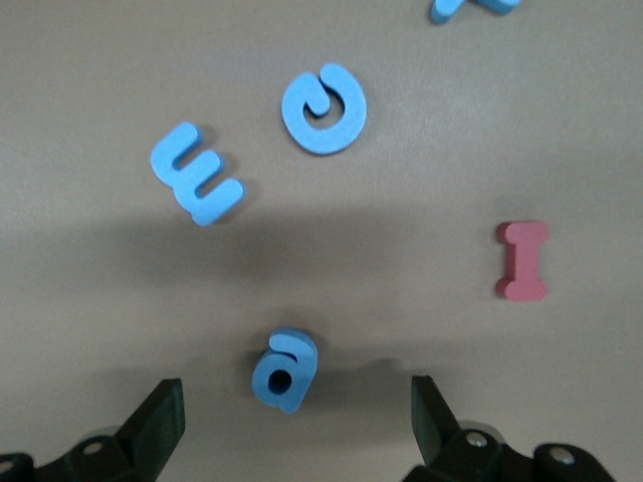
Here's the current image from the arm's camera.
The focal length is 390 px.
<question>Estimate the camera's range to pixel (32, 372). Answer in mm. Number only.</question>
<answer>170</answer>
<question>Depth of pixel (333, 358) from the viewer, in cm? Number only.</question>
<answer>16.6</answer>
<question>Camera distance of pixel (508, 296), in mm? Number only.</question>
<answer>154</answer>
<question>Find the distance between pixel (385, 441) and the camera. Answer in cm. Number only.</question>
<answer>17.1</answer>
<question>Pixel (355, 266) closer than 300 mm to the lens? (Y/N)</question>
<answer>Y.</answer>
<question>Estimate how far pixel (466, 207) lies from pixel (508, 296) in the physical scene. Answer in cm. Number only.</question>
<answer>3.9</answer>
